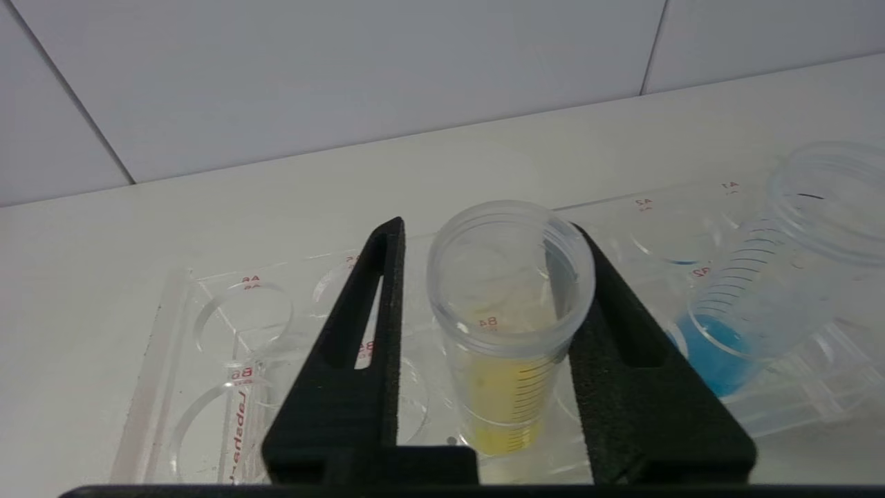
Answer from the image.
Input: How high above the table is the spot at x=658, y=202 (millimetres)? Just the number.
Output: 0
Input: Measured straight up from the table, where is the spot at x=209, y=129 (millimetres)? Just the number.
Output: 34
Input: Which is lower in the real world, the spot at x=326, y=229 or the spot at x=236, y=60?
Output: spot at x=326, y=229
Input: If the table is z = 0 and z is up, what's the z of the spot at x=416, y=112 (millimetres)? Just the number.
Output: 21
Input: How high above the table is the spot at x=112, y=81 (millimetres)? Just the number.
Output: 76
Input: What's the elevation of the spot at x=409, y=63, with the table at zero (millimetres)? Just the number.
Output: 58
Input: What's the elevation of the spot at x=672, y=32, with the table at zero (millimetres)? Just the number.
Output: 52
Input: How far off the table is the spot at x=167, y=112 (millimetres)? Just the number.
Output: 51
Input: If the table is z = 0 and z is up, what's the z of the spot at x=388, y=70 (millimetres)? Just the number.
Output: 55
